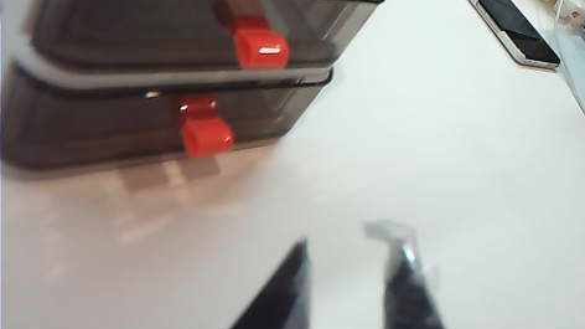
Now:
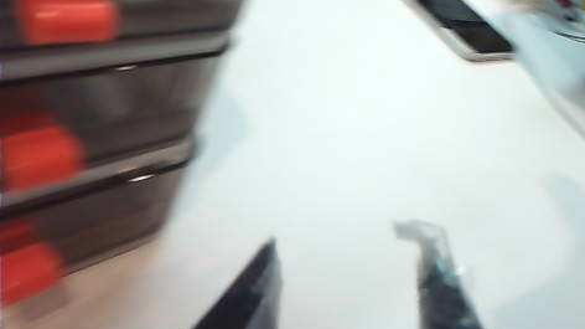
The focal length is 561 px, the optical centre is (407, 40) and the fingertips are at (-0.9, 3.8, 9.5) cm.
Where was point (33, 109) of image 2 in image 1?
[256, 13]
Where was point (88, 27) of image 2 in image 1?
out of view
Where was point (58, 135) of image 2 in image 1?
[278, 37]
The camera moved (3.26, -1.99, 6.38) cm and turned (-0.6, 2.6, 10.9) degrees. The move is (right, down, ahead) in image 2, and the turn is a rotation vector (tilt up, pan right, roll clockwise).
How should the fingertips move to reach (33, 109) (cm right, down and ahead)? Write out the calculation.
Same point in image 1: (256, 13)
Lens distortion: small
Without the rotation = (256, 13) rotated by (0.6, -2.6, -10.9) degrees = (225, 39)
Shift in x = 225 - 33 = 192 px
Pixels from centre = 225 - 407 = -182 px
Depth = (focal length * move right - pixels from centre * move ahead) / shift = (561 * 3.26 - (-182) * 6.38) / 192 = (1828.86 - (-1161.16)) / 192 = 2990.02 / 192 = 15.6 cm
Right of the camera = (x - centre x) * depth / focal length = (33 - 407) * 15.6 / 561 = -10.4 cm
Down from the camera = (y - centre y) * depth / focal length = (109 - 40) * 15.6 / 561 = 1.9 cm
From the fingertips = (right, down, depth) - fingertips = (-10.4, 1.9, 15.6) - (-0.9, 3.8, 9.5) = (-9.5, -1.9, 6.1) cm
Is that point where the fingertips would close? no
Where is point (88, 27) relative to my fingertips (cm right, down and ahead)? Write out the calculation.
Same point in image 1: out of view, so can't triangulate
Estimated depth ≈ 13.2 cm
Right of the camera = (x - centre x) * depth / focal length = (88 - 407) * 13.2 / 561 = -7.5 cm
Down from the camera = (y - centre y) * depth / focal length = (27 - 40) * 13.2 / 561 = -0.3 cm
From the fingertips = (right, down, depth) - fingertips = (-7.5, -0.3, 13.2) - (-0.9, 3.8, 9.5) = (-6.6, -4.1, 3.7) cm
Is that point where the fingertips would close? no
